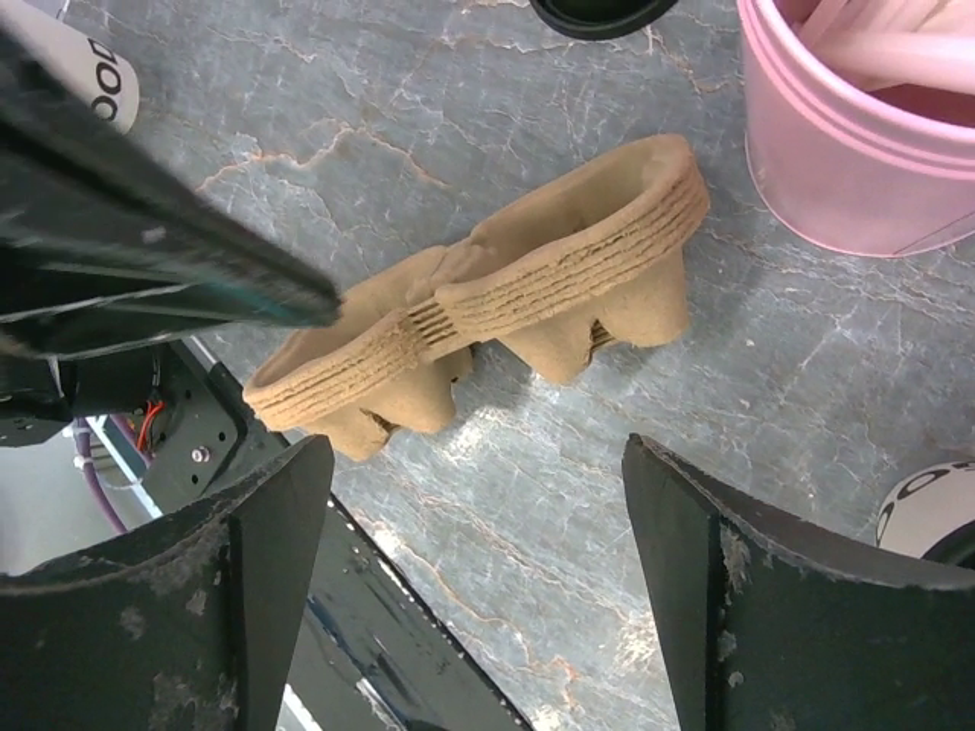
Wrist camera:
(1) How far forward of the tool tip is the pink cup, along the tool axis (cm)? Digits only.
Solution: 4.1
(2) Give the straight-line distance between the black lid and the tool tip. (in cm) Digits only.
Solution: 22.1
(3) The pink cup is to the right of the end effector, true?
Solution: Yes.
